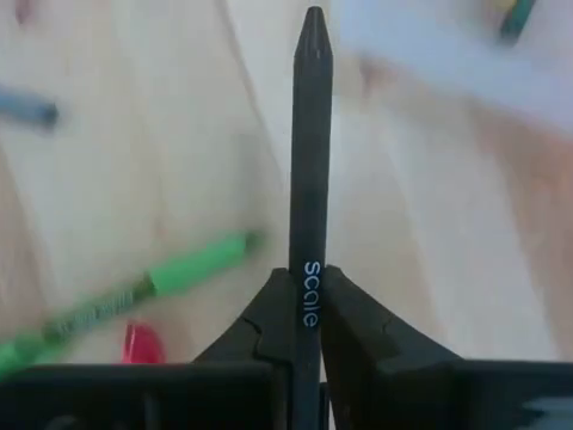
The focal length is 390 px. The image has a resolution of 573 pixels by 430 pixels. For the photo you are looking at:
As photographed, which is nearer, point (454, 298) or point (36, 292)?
point (36, 292)

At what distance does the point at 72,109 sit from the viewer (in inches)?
5.47

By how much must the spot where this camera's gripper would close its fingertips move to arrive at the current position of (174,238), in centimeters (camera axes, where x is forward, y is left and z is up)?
(3.3, 4.6, 1.1)

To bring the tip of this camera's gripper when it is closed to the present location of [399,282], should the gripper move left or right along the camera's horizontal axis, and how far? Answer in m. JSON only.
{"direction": "right", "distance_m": 0.040}

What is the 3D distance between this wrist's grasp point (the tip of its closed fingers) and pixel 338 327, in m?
0.035

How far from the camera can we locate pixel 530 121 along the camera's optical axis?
0.167 metres

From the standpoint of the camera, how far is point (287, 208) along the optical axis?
15.0cm

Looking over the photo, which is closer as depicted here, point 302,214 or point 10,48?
point 302,214

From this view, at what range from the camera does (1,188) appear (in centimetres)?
13.4

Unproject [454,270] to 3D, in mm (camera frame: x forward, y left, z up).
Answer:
(159, -67, -22)

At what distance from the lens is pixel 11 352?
0.125 metres

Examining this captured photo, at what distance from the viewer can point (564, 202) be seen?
16.8 centimetres

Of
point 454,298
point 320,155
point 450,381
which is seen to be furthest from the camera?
point 454,298

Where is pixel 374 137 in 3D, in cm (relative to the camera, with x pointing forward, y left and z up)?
(15.6, -3.4, 3.1)

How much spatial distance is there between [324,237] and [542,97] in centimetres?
12.8

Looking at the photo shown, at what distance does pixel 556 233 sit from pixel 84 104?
0.196 meters

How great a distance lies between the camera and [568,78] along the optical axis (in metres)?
0.165

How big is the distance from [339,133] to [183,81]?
63 millimetres

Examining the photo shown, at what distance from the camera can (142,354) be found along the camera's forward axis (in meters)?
0.133

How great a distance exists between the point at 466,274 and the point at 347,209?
0.055 metres

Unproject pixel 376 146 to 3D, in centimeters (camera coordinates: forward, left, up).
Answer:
(15.6, -3.5, 2.7)

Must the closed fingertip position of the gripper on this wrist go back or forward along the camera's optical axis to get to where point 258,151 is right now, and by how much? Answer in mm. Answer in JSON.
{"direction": "forward", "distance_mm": 39}

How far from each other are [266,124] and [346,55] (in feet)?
0.141

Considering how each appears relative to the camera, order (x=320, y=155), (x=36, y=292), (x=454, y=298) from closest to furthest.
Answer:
(x=320, y=155)
(x=36, y=292)
(x=454, y=298)

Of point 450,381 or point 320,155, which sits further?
point 320,155

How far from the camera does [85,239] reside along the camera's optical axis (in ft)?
0.452

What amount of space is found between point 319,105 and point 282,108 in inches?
2.47
